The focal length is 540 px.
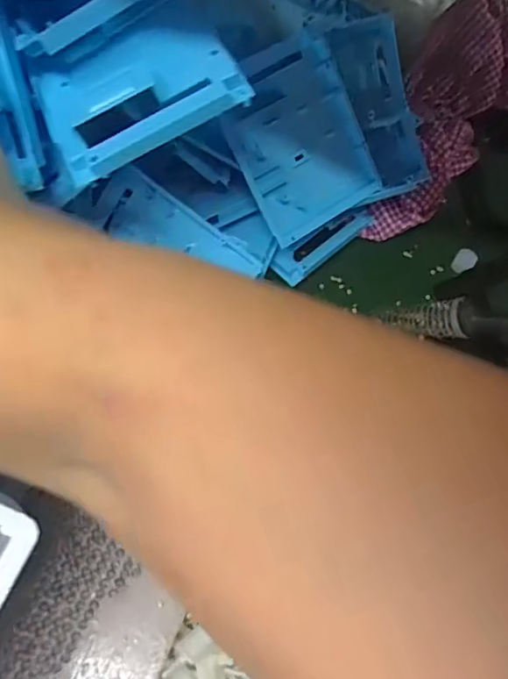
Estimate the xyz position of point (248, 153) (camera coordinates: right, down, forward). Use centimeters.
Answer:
(-0.5, -16.7, 49.2)

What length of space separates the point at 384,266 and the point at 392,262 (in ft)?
0.035

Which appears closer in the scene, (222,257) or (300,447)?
(300,447)

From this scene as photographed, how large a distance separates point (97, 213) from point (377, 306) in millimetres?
298

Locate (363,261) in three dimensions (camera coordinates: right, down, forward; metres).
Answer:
(0.120, -0.085, 0.600)

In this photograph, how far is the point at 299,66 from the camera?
0.503 m

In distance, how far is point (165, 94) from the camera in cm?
33.8

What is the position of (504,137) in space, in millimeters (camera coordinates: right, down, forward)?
(317, -255, 688)

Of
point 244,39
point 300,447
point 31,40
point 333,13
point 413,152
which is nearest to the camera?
point 300,447

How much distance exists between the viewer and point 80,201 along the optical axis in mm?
489

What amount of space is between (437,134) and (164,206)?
33.6 cm

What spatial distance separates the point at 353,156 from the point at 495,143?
27.8 centimetres

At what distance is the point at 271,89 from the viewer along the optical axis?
49.7 cm

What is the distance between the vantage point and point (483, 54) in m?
0.652

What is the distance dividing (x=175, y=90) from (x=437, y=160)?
37.9 centimetres

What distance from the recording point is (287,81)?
0.502 metres

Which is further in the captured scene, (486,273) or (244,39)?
(486,273)

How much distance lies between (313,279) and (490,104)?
0.335m

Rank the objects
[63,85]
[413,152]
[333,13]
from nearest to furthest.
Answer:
1. [63,85]
2. [413,152]
3. [333,13]

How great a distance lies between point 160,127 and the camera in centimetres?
34.4

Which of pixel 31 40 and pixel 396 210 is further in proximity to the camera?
pixel 396 210

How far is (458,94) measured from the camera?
0.667m

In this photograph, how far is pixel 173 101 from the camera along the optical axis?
1.115ft
